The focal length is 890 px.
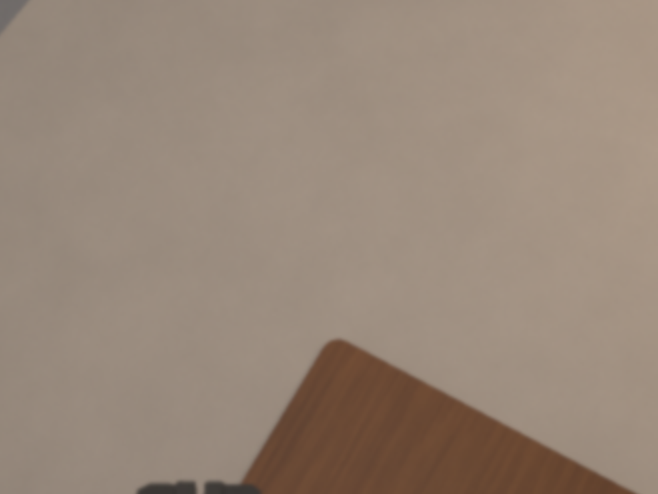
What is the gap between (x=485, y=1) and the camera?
637 mm

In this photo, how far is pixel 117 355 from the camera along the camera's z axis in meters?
0.569

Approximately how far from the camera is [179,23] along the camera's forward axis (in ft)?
2.215

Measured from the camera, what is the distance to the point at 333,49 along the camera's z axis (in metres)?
0.641

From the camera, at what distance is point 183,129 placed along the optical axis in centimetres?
63.4
